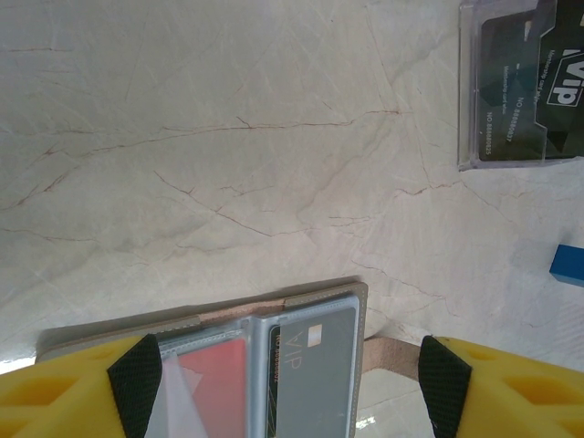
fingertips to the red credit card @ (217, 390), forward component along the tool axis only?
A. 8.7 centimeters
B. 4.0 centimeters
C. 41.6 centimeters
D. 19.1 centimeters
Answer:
B
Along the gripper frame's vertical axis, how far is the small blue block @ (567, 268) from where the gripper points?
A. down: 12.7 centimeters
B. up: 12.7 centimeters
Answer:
A
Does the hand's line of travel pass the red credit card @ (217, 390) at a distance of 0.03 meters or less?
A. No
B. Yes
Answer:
A
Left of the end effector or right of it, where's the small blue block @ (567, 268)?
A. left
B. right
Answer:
B
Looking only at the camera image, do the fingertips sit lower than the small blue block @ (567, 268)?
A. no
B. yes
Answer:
B
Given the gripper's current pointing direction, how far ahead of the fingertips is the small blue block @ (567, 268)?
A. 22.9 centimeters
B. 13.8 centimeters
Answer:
A
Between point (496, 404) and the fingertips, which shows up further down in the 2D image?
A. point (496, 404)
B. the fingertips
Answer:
A
